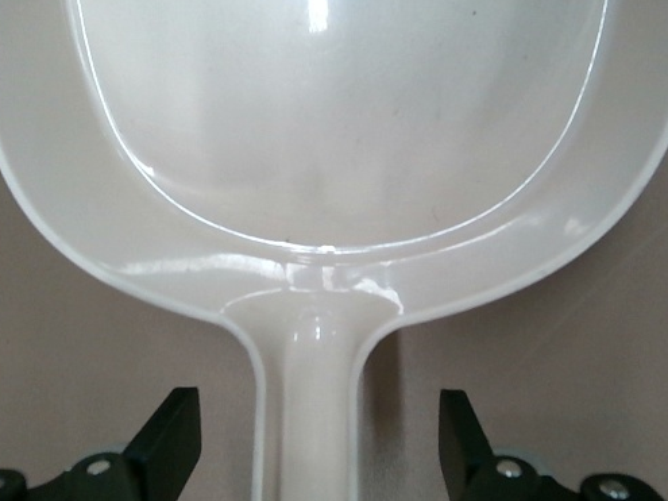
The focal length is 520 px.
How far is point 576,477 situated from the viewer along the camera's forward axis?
0.685 ft

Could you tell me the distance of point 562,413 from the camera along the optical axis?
20.6cm

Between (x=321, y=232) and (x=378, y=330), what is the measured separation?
6.2 centimetres

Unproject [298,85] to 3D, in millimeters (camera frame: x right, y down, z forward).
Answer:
(-13, -64, 200)

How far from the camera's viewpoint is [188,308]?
0.149 meters

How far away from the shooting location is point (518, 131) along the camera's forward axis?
0.630 feet

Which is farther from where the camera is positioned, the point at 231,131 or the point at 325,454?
the point at 231,131

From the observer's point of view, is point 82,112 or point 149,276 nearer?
point 149,276

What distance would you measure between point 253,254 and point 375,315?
2.47 inches

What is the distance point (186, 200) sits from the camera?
20.8 cm

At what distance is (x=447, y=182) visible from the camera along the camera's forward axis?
19.8 centimetres

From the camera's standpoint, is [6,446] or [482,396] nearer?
[482,396]

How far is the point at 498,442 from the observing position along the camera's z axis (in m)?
0.210

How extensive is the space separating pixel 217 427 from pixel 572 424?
145 millimetres

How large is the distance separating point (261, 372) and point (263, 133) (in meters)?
0.098

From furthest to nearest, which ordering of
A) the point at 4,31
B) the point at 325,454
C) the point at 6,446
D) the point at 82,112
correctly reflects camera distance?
the point at 6,446, the point at 82,112, the point at 4,31, the point at 325,454

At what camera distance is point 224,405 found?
0.731 feet

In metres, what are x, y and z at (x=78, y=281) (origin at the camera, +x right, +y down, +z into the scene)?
(-0.107, 0.013, 0.223)

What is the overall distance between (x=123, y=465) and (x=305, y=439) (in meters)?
0.050

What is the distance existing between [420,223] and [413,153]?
0.089 ft

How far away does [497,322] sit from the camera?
20.5cm

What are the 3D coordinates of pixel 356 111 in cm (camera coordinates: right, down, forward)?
(0.9, -5.3, 19.9)

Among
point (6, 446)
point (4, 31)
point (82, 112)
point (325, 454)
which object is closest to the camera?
point (325, 454)
